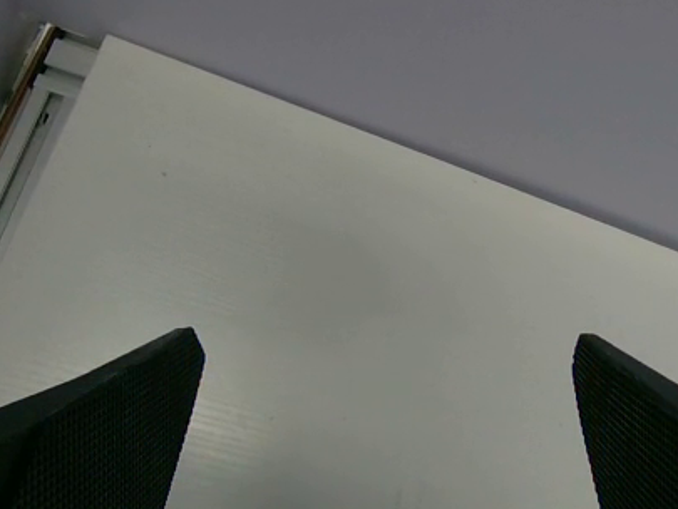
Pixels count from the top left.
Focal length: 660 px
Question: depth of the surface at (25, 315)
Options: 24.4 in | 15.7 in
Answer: 15.7 in

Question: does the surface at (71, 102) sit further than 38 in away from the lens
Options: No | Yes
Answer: No

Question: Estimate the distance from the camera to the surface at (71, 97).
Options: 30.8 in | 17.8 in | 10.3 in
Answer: 17.8 in

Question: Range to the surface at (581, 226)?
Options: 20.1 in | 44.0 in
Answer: 20.1 in

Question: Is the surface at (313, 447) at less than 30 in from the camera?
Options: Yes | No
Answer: Yes

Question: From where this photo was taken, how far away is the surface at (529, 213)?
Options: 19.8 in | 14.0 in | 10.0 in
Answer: 19.8 in

